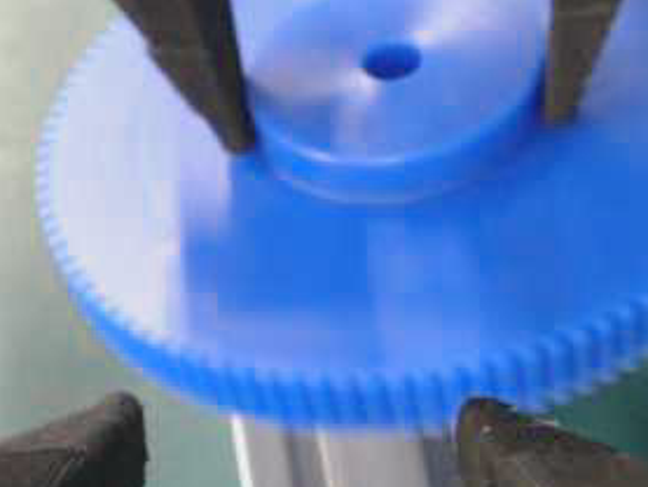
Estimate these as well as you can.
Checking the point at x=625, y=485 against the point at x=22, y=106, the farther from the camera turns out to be the point at x=22, y=106.
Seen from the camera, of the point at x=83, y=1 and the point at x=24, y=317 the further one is the point at x=83, y=1.
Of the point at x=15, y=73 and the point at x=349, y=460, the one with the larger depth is the point at x=15, y=73.
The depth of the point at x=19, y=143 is 43.3 cm.
